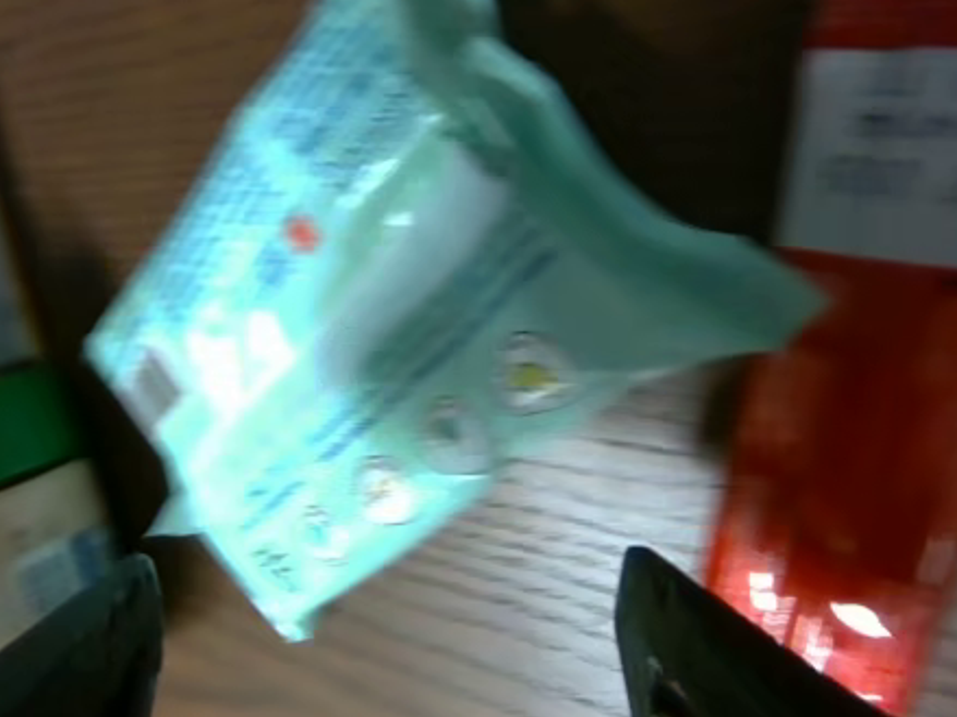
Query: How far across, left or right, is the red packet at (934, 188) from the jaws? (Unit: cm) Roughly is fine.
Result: From here, 7 cm right.
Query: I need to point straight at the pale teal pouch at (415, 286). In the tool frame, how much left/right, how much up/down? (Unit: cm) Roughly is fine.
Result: It's 1 cm right and 4 cm up.
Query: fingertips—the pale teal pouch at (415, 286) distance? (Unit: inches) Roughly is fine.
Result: Looks like 2 in.
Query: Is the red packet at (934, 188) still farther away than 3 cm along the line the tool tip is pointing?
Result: nope
